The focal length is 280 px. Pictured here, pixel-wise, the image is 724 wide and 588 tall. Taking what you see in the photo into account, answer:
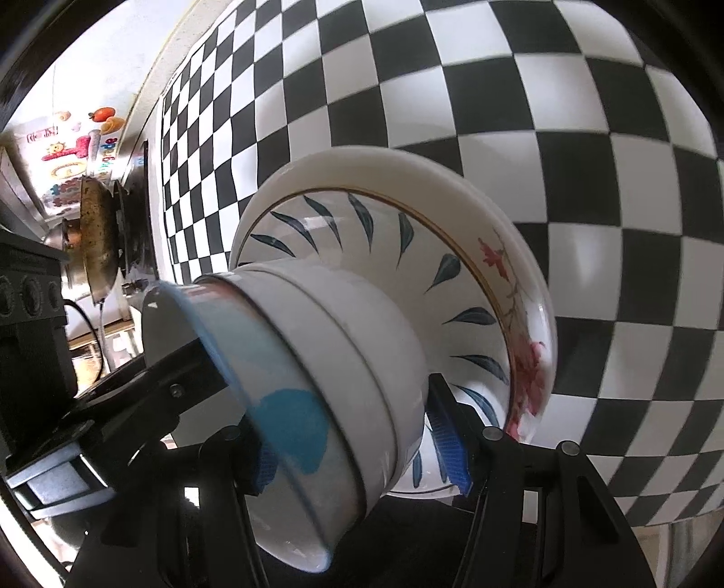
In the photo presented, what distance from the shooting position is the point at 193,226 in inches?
11.23

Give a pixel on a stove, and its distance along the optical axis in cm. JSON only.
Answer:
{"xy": [139, 219], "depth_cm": 41.7}

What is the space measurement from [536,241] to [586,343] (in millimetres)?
59

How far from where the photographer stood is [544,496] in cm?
6.2

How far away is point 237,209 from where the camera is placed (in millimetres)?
226

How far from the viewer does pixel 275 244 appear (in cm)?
16.2

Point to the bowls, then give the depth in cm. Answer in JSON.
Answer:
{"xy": [344, 353], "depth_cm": 8.5}

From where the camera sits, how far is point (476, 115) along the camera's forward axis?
0.348 feet

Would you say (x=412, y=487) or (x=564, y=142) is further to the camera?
(x=412, y=487)

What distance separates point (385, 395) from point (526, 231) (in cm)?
9.7

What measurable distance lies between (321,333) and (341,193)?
75 millimetres

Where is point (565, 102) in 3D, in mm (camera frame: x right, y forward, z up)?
(88, 78, 93)

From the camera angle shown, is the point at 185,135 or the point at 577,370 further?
the point at 185,135

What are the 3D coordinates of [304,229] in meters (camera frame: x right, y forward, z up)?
(-0.037, 0.147, 0.043)

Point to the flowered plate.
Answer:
[521, 281]

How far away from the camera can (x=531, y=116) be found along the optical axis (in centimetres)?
9.2

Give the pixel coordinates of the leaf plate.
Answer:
(453,290)

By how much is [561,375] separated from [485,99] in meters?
0.147

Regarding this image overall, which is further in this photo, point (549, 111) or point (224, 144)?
point (224, 144)

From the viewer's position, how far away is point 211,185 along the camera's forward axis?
0.785 ft

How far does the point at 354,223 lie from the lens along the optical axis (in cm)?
13.1
